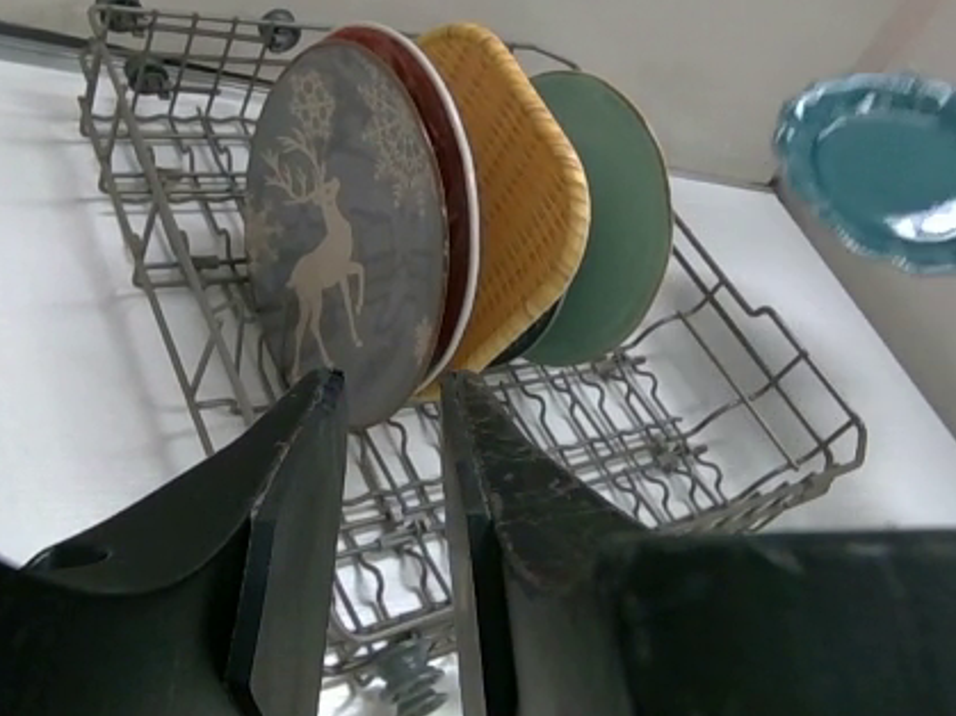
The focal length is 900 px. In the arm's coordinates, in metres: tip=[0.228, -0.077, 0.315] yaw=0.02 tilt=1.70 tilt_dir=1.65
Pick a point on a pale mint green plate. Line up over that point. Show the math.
Pale mint green plate: at (628, 251)
Going straight down, the gripper lands: below the image
Error right in the image ≈ 0.215 m
Error up in the image ≈ 0.314 m
Image right, in the arm's axes = (cos(yaw), sin(yaw)) = (cos(0.02), sin(0.02)) = (1.000, 0.020)
Image up, in the arm's axes = (-sin(yaw), cos(yaw)) = (-0.020, 1.000)
Move = error right × image right + error up × image up = 0.215 × (1.000, 0.020) + 0.314 × (-0.020, 1.000) = (0.209, 0.318) m
Target = tip + move = (0.228, -0.077) + (0.209, 0.318) = (0.437, 0.241) m
Length of the move = √(0.209² + 0.318²) = 0.381 m
Lined up before the move (within 0.02 m)? 0.381 ≥ 0.02, so no
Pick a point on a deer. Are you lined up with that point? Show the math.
Deer: at (322, 267)
Going straight down, the gripper lands: below the image
Error right in the image ≈ 0.038 m
Error up in the image ≈ 0.267 m
Image right, in the arm's axes = (cos(yaw), sin(yaw)) = (cos(0.02), sin(0.02)) = (1.000, 0.020)
Image up, in the arm's axes = (-sin(yaw), cos(yaw)) = (-0.020, 1.000)
Move = error right × image right + error up × image up = 0.038 × (1.000, 0.020) + 0.267 × (-0.020, 1.000) = (0.033, 0.268) m
Target = tip + move = (0.228, -0.077) + (0.033, 0.268) = (0.261, 0.191) m
Length of the move = √(0.033² + 0.268²) = 0.270 m
Lined up (within 0.02 m)? 0.270 ≥ 0.02, so no
